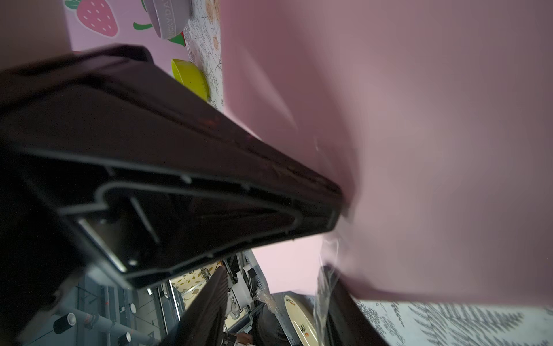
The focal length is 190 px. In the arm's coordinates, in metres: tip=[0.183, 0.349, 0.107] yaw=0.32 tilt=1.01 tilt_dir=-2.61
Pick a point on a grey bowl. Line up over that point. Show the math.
Grey bowl: pixel (170, 18)
Spot straight below the gripper: (305, 254)
Offset right in the image: about -0.380 m
Offset up in the image: about 0.090 m
Image right, in the arm's axes = (cos(yaw), sin(yaw)) = (cos(0.32), sin(0.32)) = (0.949, 0.315)
Image up, in the arm's axes = (-sin(yaw), cos(yaw)) = (-0.315, 0.949)
Move = offset right * image right + offset up * image up = -0.380 * (0.949, 0.315) + 0.090 * (-0.315, 0.949) = (-0.389, -0.034) m
New position = tip + move = (0.183, 0.349) + (-0.389, -0.034) = (-0.206, 0.315) m
Length of the move = sqrt((-0.389)^2 + (-0.034)^2) = 0.390 m
Already lined up (within 0.02 m)? 0.390 >= 0.02, so no
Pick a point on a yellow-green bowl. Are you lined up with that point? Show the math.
Yellow-green bowl: pixel (191, 78)
Spot straight below the gripper: (305, 254)
Offset right in the image: about -0.408 m
Offset up in the image: about -0.004 m
Image right, in the arm's axes = (cos(yaw), sin(yaw)) = (cos(0.32), sin(0.32)) = (0.949, 0.315)
Image up, in the arm's axes = (-sin(yaw), cos(yaw)) = (-0.315, 0.949)
Move = offset right * image right + offset up * image up = -0.408 * (0.949, 0.315) + (-0.004) * (-0.315, 0.949) = (-0.386, -0.132) m
New position = tip + move = (0.183, 0.349) + (-0.386, -0.132) = (-0.203, 0.217) m
Length of the move = sqrt((-0.386)^2 + (-0.132)^2) = 0.408 m
Lined up (within 0.02 m)? 0.408 >= 0.02, so no
